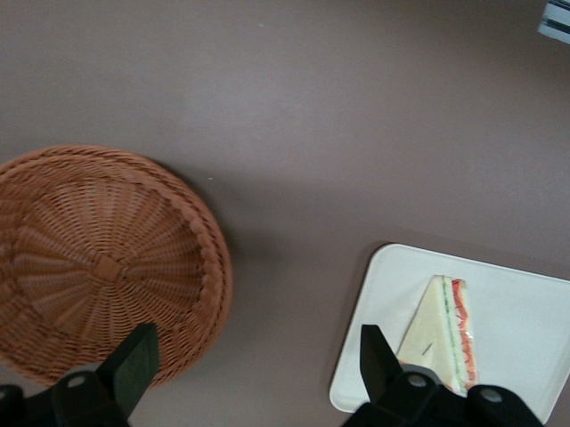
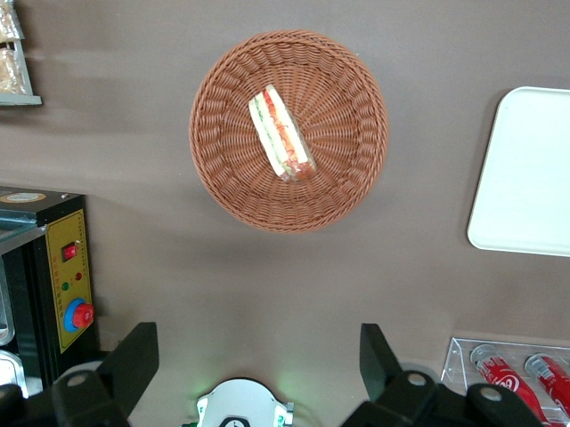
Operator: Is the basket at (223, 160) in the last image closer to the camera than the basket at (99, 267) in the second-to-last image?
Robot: no
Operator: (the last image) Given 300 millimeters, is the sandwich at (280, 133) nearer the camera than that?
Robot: no
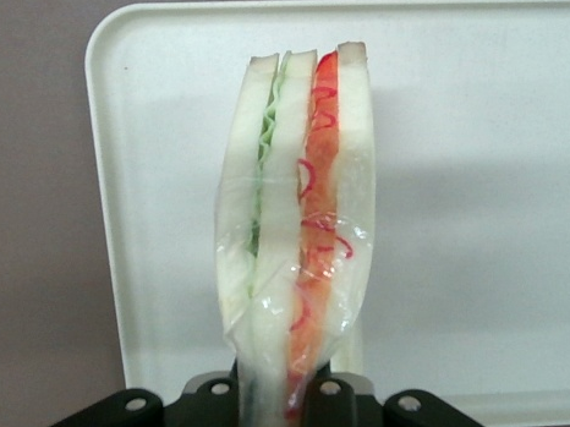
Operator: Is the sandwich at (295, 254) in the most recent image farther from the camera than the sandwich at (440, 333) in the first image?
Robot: no
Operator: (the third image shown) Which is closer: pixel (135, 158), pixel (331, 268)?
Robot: pixel (331, 268)
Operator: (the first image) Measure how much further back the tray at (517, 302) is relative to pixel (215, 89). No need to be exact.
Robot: 114 millimeters
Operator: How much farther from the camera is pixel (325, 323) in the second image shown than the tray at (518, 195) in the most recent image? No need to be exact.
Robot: 388 millimeters
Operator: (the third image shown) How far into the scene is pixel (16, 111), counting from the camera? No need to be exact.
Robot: 284 millimeters
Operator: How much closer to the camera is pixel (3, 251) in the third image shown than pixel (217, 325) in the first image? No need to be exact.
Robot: 94 millimeters
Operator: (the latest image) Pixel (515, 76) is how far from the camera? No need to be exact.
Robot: 261 millimeters
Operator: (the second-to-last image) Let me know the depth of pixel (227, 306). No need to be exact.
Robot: 664 millimeters
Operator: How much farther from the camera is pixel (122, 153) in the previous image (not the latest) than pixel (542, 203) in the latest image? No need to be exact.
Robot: 305 millimeters
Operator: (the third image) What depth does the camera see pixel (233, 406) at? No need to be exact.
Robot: 114 millimeters
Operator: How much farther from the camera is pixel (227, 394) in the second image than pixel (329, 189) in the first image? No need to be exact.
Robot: 231 millimeters
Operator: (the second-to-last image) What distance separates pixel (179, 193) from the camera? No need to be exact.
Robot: 600 millimeters
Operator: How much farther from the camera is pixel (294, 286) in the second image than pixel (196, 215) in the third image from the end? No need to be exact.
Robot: 273 millimeters
